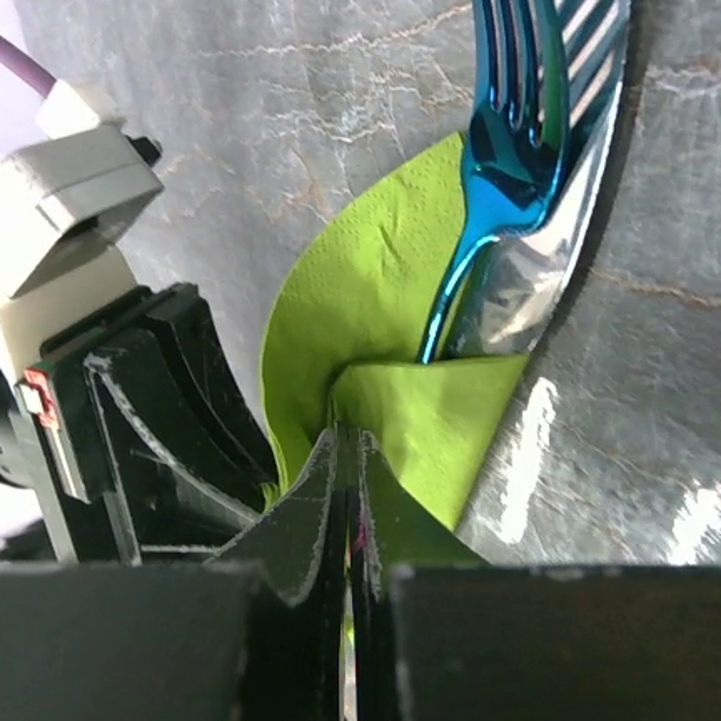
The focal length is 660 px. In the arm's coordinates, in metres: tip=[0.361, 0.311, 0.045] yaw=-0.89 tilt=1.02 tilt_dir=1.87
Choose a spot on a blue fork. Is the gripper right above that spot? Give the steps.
Blue fork: at (513, 174)
Going straight down, the gripper lands at: (426, 411)
Offset right in the image ~ 0.016 m
Offset up in the image ~ 0.061 m
Image right, in the arm's axes = (cos(yaw), sin(yaw)) = (cos(-0.89), sin(-0.89)) = (0.629, -0.777)
Image up, in the arm's axes = (-sin(yaw), cos(yaw)) = (0.777, 0.629)
Move = offset right * image right + offset up * image up = 0.016 * (0.629, -0.777) + 0.061 * (0.777, 0.629) = (0.057, 0.026) m
Target = tip + move = (0.361, 0.311) + (0.057, 0.026) = (0.418, 0.337) m
Length of the move = sqrt(0.057**2 + 0.026**2) = 0.063 m
Lined up (within 0.02 m)? 0.063 >= 0.02, so no
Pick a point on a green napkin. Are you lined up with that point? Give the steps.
Green napkin: at (349, 316)
Going straight down, the gripper lands at: (426, 411)
Offset right in the image ~ -0.028 m
Offset up in the image ~ 0.015 m
Image right, in the arm's axes = (cos(yaw), sin(yaw)) = (cos(-0.89), sin(-0.89)) = (0.629, -0.777)
Image up, in the arm's axes = (-sin(yaw), cos(yaw)) = (0.777, 0.629)
Move = offset right * image right + offset up * image up = -0.028 * (0.629, -0.777) + 0.015 * (0.777, 0.629) = (-0.006, 0.031) m
Target = tip + move = (0.361, 0.311) + (-0.006, 0.031) = (0.355, 0.342) m
Length of the move = sqrt((-0.006)**2 + 0.031**2) = 0.032 m
Lined up (within 0.02 m)? 0.032 >= 0.02, so no
